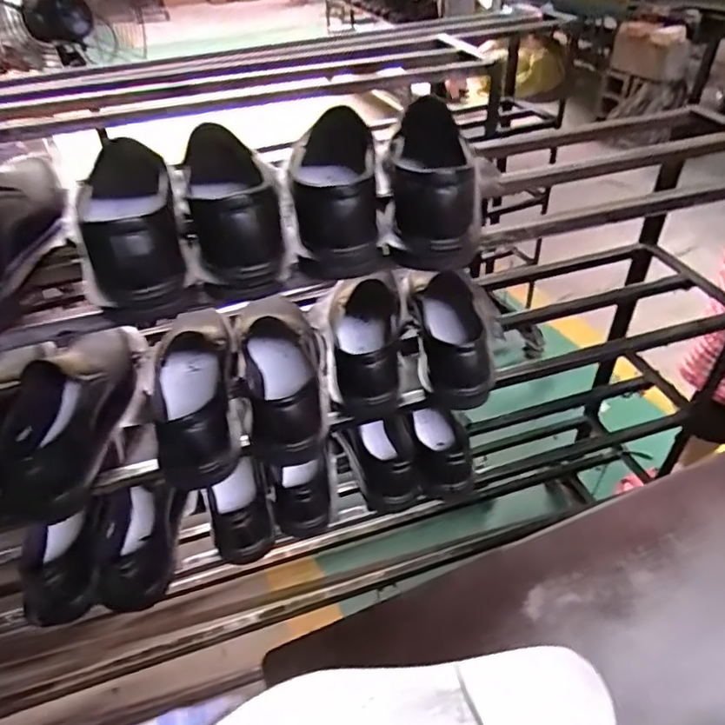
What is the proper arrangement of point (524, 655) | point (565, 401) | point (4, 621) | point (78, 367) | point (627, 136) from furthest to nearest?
1. point (565, 401)
2. point (627, 136)
3. point (4, 621)
4. point (78, 367)
5. point (524, 655)

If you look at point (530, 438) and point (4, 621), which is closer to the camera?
point (4, 621)

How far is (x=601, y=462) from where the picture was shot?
121.2 centimetres

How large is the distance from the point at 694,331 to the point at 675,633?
0.455m

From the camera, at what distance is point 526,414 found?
102.2cm

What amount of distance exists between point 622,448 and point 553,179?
0.713m

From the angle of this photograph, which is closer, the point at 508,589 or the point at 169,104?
the point at 508,589

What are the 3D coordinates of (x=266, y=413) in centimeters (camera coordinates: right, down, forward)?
(-10.5, 5.6, 61.1)

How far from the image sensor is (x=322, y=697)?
35.5 centimetres

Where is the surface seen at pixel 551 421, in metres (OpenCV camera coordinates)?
(0.428, 0.133, 1.264)

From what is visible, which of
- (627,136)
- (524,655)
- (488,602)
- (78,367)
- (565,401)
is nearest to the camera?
(524,655)

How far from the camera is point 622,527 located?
2.103ft

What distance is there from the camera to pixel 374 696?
14.02 inches

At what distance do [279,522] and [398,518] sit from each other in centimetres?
36.3

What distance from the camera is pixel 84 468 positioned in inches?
23.23

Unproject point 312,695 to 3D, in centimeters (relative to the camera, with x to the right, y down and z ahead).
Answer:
(-3.2, 21.3, 35.6)

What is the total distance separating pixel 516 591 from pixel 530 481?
1.976 feet

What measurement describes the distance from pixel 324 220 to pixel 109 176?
0.827ft

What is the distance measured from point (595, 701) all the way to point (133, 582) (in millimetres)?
590

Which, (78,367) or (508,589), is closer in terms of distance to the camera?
(508,589)

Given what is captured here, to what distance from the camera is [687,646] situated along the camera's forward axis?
53.8 centimetres

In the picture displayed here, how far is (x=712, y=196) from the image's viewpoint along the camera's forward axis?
2.181 ft

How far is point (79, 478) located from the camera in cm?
58.8
